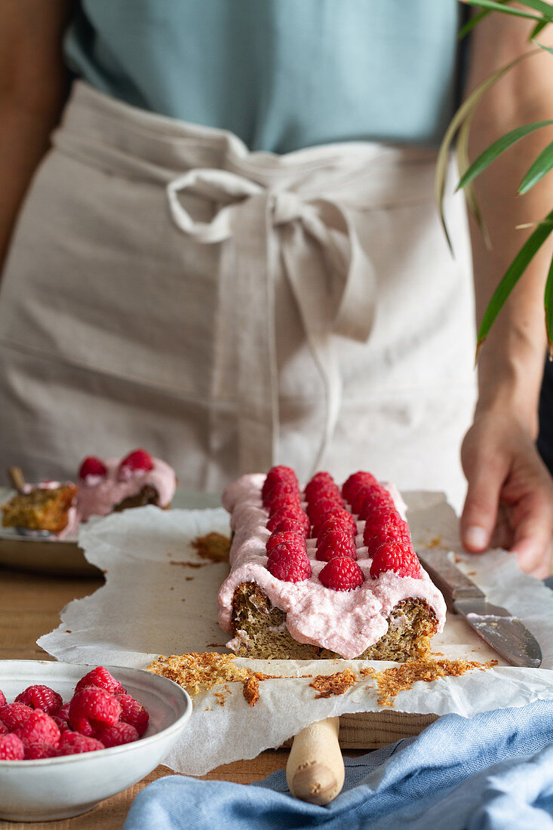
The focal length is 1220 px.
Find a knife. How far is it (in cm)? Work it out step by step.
Position in the image: (481, 612)
Edge pixels: (417, 554), (538, 666)
Apparent size = √((538 - 417)² + (666 - 554)²) = 165 px
Actual size ≈ 7.5 cm
Distance from the camera = focal length × actual size / apparent size = 1220 × 7.5 / 165 = 55.5 cm
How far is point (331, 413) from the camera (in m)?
0.805
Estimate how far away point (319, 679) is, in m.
0.480
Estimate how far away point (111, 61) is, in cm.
82.2
